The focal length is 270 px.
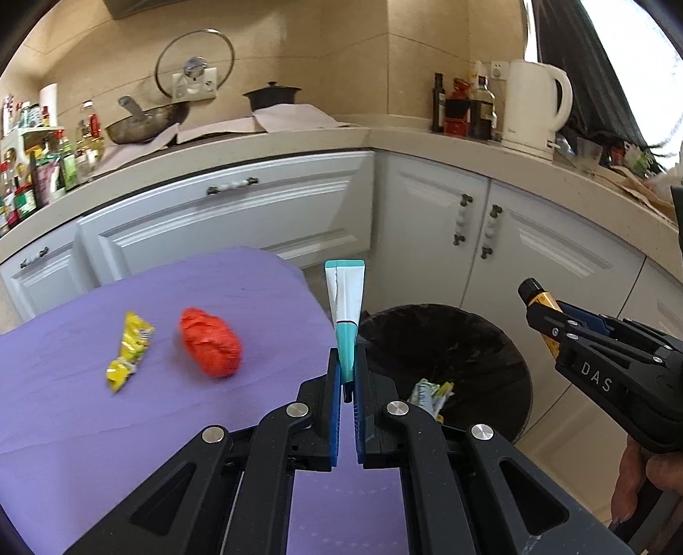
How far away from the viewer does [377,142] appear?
0.68 metres

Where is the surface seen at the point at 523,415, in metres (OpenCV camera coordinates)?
(0.213, 0.159, 0.234)

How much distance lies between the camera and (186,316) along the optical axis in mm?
218

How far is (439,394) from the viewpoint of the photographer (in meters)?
0.38

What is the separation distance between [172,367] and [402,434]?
240 mm

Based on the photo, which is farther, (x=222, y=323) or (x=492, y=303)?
(x=492, y=303)

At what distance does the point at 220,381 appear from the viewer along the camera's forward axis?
209mm

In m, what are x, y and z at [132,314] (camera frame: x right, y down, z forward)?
(-0.220, 0.036, 0.221)

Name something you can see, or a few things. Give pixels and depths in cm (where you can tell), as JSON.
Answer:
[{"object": "crumpled red wad", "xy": [211, 343], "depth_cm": 19.9}, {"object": "teal-and-white tube", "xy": [346, 310], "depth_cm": 12.6}, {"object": "yellow wrapper", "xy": [129, 350], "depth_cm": 20.6}, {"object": "purple-covered bench", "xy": [121, 434]}]

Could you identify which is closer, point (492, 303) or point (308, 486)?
point (308, 486)

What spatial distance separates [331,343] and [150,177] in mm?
541

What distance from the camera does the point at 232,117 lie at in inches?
36.75

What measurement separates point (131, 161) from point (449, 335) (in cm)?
76.7

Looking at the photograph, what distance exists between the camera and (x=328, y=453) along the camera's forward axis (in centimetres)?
6.3

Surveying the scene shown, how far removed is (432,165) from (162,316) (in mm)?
601

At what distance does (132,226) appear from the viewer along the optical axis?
1.506 feet

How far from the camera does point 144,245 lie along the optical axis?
1.609 feet

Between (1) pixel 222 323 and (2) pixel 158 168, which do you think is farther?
(2) pixel 158 168
